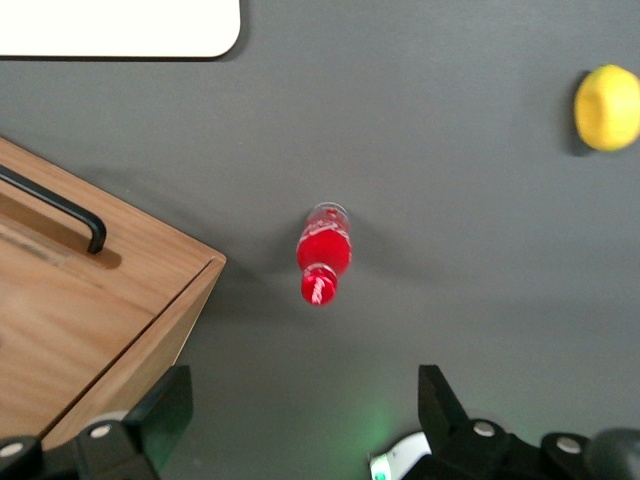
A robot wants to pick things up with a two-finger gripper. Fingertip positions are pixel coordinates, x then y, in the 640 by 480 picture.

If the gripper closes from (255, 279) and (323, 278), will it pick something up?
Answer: No

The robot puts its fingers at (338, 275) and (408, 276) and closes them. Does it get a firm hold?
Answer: No

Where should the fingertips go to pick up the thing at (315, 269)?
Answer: [[291, 274], [348, 275]]

